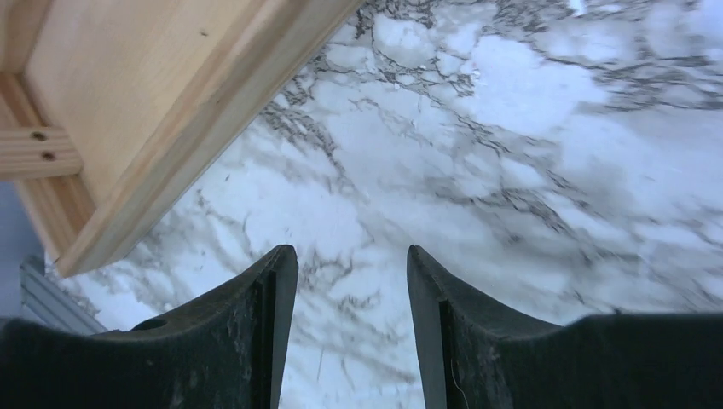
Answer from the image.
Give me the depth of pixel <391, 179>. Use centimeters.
It's roughly 22.1 cm from the lens.
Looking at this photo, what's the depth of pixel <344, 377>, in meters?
0.268 m, roughly.
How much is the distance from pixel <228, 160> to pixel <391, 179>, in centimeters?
Estimated: 13.2 cm.
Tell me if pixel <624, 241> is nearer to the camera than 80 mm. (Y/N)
N
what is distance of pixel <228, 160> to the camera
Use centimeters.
27.8 cm or so.
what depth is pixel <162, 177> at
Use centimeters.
Roughly 26.0 cm.
